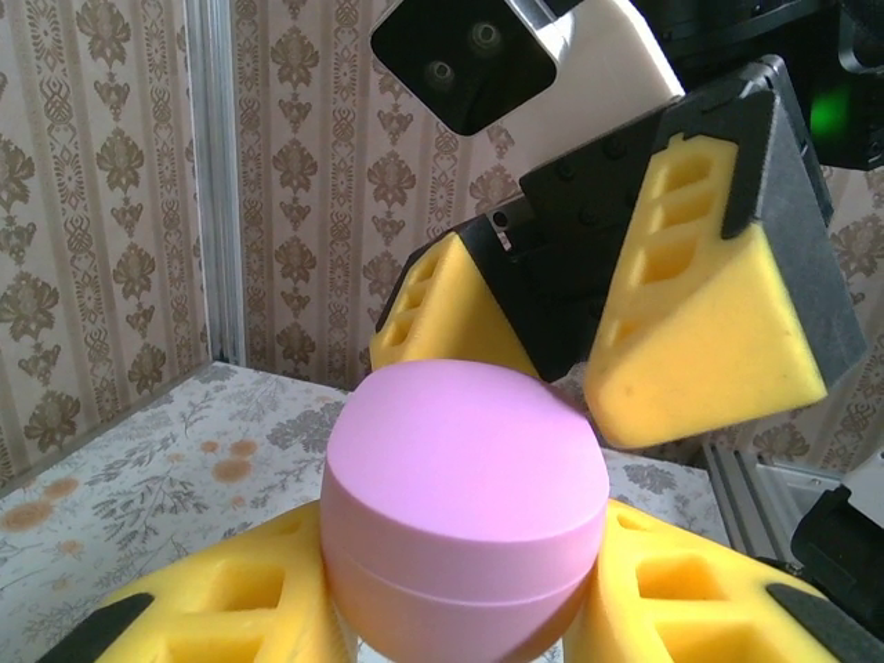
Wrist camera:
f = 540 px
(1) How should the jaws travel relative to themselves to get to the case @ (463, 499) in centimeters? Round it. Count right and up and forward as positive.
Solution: [0, 2, -2]
